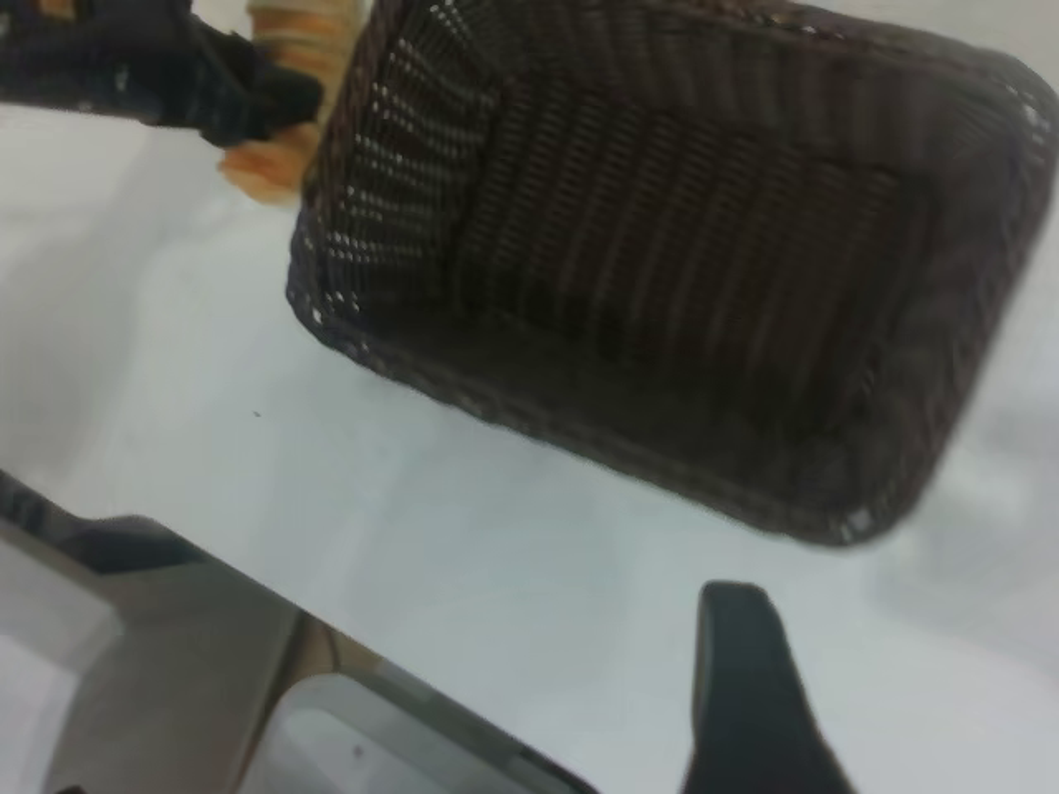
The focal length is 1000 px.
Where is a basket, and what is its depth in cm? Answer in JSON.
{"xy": [546, 422], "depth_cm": 42.5}
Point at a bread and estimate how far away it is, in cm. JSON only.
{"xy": [272, 166], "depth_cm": 55.6}
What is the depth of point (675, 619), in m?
0.497
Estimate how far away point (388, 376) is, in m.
0.463
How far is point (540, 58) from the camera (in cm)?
51.6
